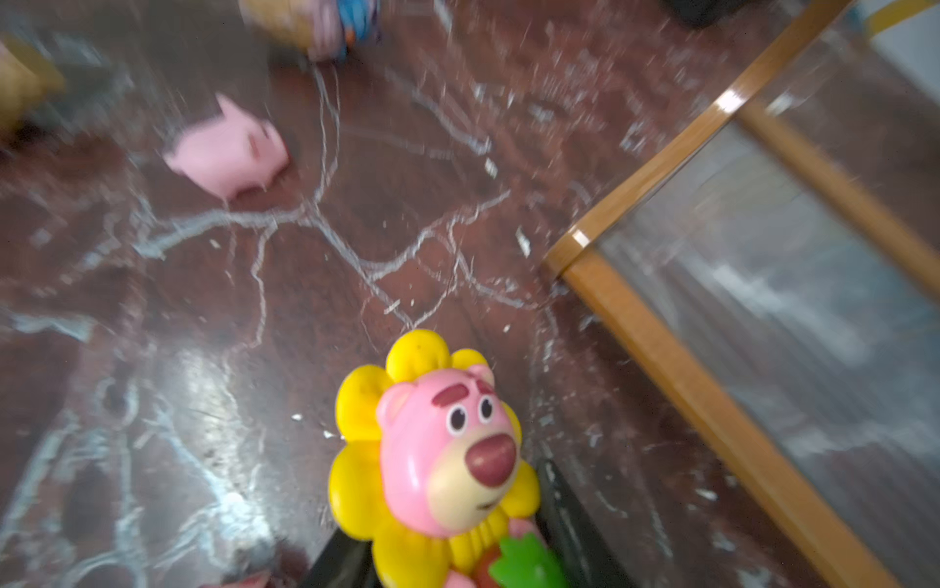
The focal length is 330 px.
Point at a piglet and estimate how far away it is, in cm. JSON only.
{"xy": [230, 154], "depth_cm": 15.5}
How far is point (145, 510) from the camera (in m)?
0.127
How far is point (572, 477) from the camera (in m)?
0.150
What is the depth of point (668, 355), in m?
0.149
